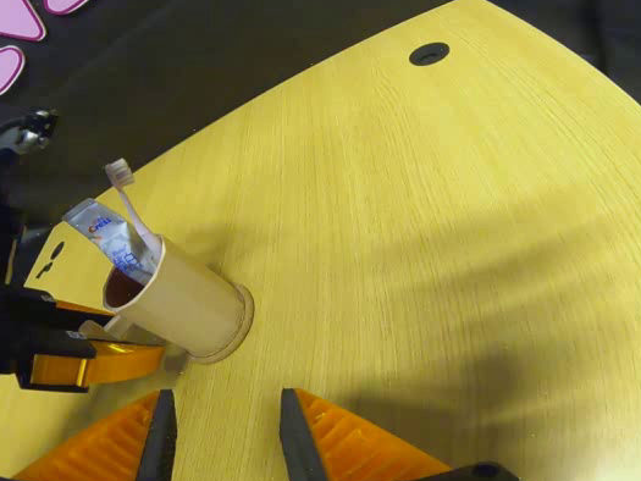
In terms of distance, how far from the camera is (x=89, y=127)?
0.562m

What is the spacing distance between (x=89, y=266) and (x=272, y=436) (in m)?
0.493

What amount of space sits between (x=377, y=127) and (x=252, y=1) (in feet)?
0.903

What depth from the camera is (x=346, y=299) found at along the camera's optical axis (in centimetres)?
27.8

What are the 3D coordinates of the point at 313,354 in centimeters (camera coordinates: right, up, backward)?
(-0.2, -8.8, -26.1)

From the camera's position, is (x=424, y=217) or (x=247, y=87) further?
(x=247, y=87)

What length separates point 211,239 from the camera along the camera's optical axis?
0.421m

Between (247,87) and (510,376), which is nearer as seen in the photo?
(510,376)

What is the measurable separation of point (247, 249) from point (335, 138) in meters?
0.163

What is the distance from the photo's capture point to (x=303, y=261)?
0.325 m

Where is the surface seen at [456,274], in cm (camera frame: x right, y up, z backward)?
(8.9, -2.4, -24.4)

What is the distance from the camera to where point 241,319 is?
31.1 cm

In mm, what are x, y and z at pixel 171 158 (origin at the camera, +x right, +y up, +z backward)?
(-258, 166, -643)

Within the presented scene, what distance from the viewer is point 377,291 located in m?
0.268

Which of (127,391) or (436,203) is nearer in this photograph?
(436,203)

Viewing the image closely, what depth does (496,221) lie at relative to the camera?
9.83 inches

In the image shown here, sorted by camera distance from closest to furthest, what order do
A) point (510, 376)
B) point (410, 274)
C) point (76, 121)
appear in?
point (510, 376)
point (410, 274)
point (76, 121)

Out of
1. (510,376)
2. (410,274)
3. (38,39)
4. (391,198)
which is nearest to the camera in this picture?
(510,376)

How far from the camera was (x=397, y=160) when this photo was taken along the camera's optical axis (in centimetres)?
33.7

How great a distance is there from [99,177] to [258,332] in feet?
1.915

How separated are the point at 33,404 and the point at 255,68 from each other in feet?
2.167

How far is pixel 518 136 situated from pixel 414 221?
0.119 m

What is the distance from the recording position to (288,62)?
54.3 centimetres
